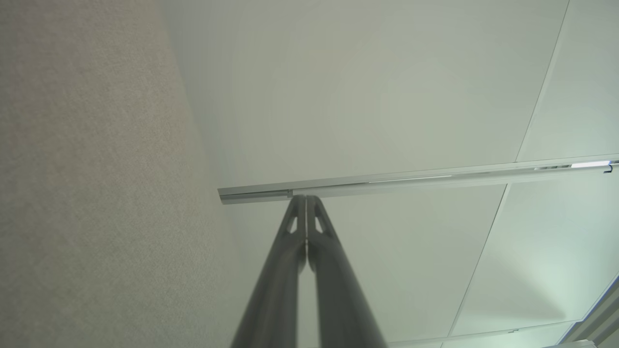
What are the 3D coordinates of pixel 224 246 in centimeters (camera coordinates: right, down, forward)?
(-15.5, 11.1, 42.9)

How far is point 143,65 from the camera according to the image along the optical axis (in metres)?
0.257

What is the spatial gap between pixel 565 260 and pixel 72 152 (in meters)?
1.659

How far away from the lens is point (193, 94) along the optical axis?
62.4 centimetres

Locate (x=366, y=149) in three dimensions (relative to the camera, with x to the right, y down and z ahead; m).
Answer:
(0.174, -0.110, 0.737)

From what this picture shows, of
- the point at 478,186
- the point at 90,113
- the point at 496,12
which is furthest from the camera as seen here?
the point at 478,186

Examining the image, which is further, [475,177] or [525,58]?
[475,177]

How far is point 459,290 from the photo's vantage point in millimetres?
1123

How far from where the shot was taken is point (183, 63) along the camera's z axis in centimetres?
58.6

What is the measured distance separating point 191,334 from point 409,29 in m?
0.747

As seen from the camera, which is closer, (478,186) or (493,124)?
(493,124)

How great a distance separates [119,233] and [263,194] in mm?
616

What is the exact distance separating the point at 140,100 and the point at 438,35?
0.670m

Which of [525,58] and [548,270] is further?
[548,270]

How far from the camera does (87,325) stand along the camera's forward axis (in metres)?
0.155

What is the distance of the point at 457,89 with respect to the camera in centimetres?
65.2

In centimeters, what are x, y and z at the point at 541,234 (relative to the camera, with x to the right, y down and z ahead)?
(96.3, 20.4, 94.8)

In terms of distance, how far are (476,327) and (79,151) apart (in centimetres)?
178.1

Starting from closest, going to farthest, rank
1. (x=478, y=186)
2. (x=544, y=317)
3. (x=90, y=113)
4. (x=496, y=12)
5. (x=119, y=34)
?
(x=90, y=113), (x=119, y=34), (x=496, y=12), (x=478, y=186), (x=544, y=317)

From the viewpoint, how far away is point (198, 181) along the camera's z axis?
356 mm

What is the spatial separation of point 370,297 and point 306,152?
78.5 cm

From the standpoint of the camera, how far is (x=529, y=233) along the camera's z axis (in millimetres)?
942

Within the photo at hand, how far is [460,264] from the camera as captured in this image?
102.8 centimetres
